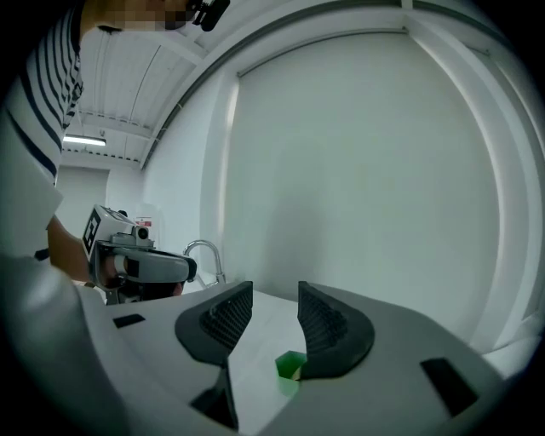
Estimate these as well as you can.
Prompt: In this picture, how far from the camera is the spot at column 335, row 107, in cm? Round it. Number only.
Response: 46

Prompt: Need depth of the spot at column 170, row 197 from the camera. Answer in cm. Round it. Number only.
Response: 98

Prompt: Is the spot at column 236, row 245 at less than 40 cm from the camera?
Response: no

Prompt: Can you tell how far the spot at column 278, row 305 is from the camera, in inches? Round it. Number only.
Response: 17

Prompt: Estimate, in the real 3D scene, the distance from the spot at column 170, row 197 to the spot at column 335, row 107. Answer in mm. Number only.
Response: 1375

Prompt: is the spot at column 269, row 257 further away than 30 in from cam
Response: no

